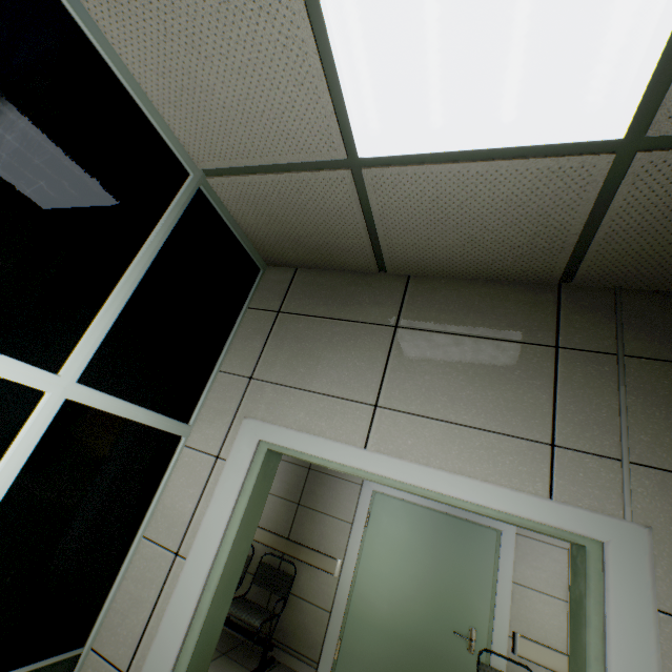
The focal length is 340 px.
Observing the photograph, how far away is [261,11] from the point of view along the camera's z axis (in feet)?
3.65

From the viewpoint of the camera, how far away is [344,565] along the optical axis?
4214 mm

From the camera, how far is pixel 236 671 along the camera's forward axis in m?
3.50

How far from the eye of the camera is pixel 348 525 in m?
4.44

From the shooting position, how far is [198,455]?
195 cm

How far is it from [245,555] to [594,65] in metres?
2.46

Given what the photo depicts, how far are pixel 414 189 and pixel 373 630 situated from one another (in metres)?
4.64

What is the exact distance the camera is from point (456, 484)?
4.91 feet

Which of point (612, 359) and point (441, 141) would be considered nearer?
point (441, 141)

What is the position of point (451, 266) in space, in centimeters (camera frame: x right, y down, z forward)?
(67, -40, 194)

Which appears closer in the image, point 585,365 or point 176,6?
point 176,6

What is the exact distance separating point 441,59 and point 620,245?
44.5 inches

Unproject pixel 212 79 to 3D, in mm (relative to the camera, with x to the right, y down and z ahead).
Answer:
(-499, -1042, 1370)

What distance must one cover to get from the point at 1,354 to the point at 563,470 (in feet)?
7.24

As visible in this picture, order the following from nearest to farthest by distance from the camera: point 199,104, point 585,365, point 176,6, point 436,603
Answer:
1. point 176,6
2. point 199,104
3. point 585,365
4. point 436,603

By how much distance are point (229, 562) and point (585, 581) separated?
1529 mm

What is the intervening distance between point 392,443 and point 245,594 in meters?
3.99

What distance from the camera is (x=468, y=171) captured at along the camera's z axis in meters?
1.40

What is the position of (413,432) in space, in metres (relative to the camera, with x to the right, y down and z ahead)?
(0.39, 0.48, 1.67)

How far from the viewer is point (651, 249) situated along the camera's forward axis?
1473mm

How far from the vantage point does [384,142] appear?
139 cm

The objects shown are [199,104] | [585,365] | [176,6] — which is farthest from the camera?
[585,365]
